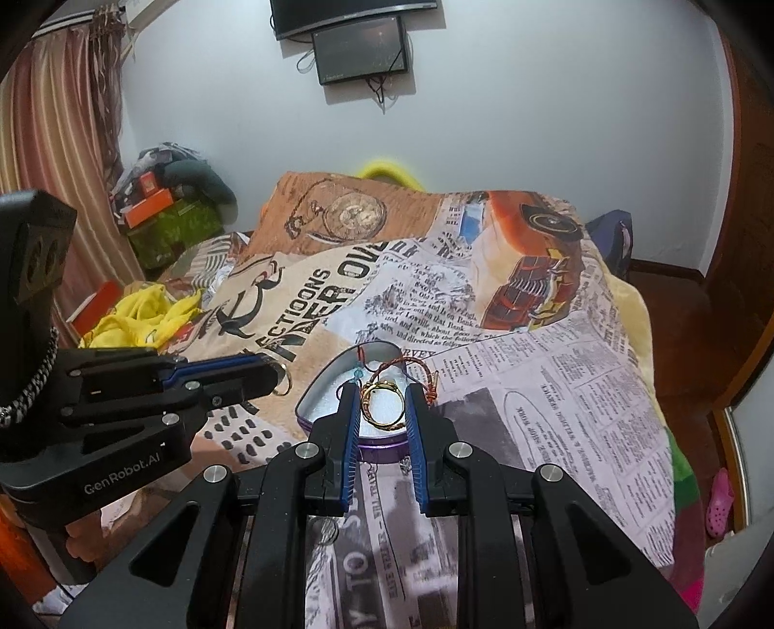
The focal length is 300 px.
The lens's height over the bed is 19.4 centimeters.
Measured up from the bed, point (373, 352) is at 2.6 centimeters.
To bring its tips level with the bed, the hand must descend 9.0 centimeters.
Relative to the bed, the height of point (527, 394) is 0.0 centimeters.
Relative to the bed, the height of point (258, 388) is 9.4 centimeters.
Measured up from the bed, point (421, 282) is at 2.3 centimeters.
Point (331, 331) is 2.3 centimeters above the bed.
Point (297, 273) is 3.7 centimeters above the bed.
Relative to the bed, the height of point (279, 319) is 1.6 centimeters.
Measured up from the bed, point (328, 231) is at 2.0 centimeters.
